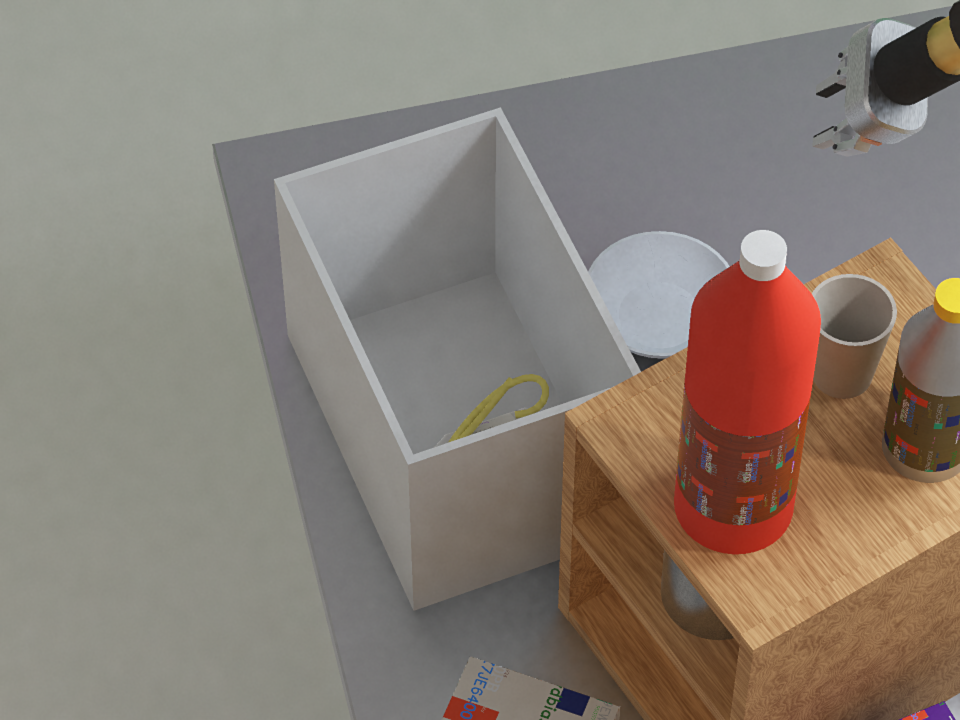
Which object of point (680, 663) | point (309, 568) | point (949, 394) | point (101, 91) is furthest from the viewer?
point (101, 91)

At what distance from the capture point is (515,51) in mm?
3791

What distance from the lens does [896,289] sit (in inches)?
95.96

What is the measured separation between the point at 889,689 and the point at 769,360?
45.7 cm

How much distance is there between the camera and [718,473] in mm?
2220

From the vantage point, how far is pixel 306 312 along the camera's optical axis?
8.654 ft

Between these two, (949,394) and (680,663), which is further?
(680,663)

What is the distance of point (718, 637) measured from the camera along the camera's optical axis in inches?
94.97

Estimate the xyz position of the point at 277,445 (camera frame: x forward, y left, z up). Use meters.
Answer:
(3.468, 0.222, -0.094)

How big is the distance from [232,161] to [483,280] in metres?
0.266

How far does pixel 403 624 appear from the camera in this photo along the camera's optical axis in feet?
8.522

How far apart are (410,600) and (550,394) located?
0.781ft

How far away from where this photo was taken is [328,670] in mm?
3307

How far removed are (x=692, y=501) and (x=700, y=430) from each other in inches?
3.65

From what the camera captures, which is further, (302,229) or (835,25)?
(835,25)

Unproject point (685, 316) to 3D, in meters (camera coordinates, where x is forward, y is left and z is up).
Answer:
(2.770, -0.180, 0.038)

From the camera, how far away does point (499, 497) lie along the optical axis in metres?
2.516
